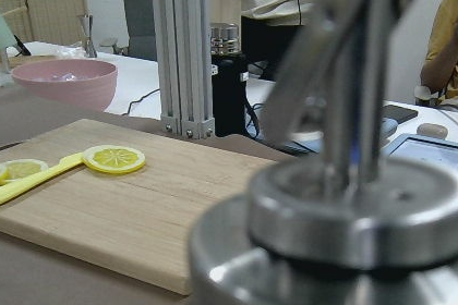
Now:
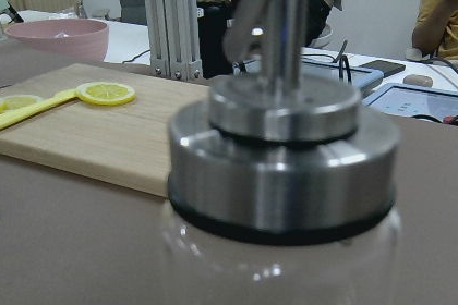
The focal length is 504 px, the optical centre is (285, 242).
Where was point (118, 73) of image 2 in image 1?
[126, 131]
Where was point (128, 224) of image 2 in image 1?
out of view
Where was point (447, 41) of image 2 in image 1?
[456, 80]
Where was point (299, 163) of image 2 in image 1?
moved
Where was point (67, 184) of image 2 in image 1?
[70, 273]
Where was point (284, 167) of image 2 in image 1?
moved
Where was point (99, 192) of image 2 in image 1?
[106, 284]
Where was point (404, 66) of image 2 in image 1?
[416, 113]
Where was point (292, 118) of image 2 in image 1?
moved
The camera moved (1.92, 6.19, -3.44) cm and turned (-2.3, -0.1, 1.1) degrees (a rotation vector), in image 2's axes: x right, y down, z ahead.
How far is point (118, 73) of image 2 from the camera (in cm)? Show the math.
Match in image 1: (126, 131)
Lens distortion: small
With the camera's turn undone = (126, 131) rotated by (2.3, 0.1, -1.1) degrees = (123, 113)
Shift in y = 113 - 73 = 40 px
Pixels from centre = 113 - 242 = -129 px
Depth = (focal length · move down - pixels from centre · move ahead) / shift = (504 · 6.19 - (-129) · (-3.44)) / 40 = (3119.76 - 443.76) / 40 = 2676 / 40 = 66.9 cm
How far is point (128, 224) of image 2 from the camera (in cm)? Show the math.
Match in image 1: out of view, so can't triangulate
Depth ≈ 38.2 cm
